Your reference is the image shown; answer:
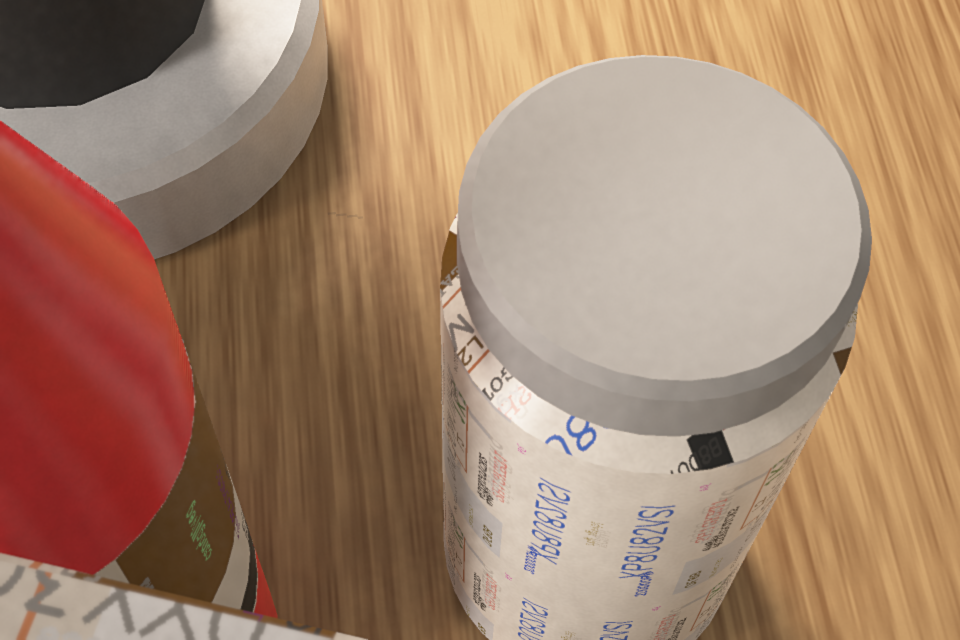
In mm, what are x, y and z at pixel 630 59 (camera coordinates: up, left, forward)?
(39, -23, 208)

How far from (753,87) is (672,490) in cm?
6.1

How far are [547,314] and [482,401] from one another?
2.5 cm

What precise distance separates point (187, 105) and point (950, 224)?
19.4cm

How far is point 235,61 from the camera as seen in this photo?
33.5 centimetres

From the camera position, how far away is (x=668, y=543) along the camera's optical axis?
0.222 m

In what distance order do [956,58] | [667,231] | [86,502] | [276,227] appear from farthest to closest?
[956,58] → [276,227] → [667,231] → [86,502]

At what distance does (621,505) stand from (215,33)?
0.185 m

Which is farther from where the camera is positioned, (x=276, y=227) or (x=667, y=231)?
(x=276, y=227)

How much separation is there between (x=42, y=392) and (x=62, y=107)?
18.4 cm

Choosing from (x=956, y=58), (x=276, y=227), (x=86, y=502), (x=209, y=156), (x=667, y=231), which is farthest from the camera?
(x=956, y=58)

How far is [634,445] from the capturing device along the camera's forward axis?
196 mm

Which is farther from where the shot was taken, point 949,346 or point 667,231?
point 949,346

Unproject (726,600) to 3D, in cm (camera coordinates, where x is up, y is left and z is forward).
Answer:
(-6.2, -5.4, 30.7)

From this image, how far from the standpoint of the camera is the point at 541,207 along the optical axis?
195mm

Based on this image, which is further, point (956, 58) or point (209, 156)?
point (956, 58)

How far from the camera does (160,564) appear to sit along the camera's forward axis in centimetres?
20.3

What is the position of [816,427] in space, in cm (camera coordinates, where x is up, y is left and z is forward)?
(-2.5, -7.9, 32.8)

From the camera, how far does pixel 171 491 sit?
19.5 cm

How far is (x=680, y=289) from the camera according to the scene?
189 mm

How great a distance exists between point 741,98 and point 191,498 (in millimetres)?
100

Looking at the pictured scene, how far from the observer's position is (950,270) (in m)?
0.351

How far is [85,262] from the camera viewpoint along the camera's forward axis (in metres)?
0.165
